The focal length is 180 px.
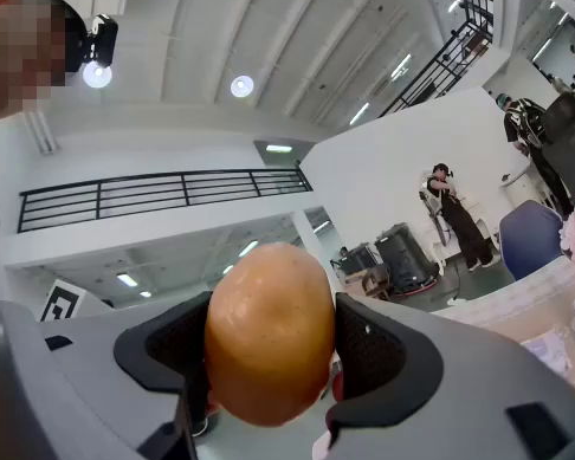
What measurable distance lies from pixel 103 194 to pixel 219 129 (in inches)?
112.42

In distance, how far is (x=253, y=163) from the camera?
150.31 inches

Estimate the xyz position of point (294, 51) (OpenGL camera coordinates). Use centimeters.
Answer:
(32.4, 475.3, -346.0)

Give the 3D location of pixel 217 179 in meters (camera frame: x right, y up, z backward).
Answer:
(-1.319, 0.948, -3.099)

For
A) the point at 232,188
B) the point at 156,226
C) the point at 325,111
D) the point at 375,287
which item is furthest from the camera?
the point at 325,111

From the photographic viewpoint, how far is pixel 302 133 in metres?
5.44

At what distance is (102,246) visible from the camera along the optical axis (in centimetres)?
157.4

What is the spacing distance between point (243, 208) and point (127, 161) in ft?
7.55

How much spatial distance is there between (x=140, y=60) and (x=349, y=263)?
5.89 metres

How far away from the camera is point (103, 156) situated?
2.01 metres

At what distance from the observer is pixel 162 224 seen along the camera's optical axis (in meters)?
2.11

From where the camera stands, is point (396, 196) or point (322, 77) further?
point (322, 77)

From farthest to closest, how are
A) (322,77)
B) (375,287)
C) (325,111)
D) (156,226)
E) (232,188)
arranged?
(325,111), (322,77), (232,188), (375,287), (156,226)

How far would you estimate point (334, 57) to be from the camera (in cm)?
391.5

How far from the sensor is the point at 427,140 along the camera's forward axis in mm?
2271

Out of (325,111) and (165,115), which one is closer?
(165,115)

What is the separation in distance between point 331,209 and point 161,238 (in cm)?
329.9

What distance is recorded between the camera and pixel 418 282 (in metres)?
2.33

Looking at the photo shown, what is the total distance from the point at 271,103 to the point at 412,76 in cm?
579.1

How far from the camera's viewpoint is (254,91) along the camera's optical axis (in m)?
4.16

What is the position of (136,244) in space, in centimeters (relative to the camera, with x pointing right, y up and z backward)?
(-193.5, -23.7, -185.8)

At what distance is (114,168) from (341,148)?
434.9 cm
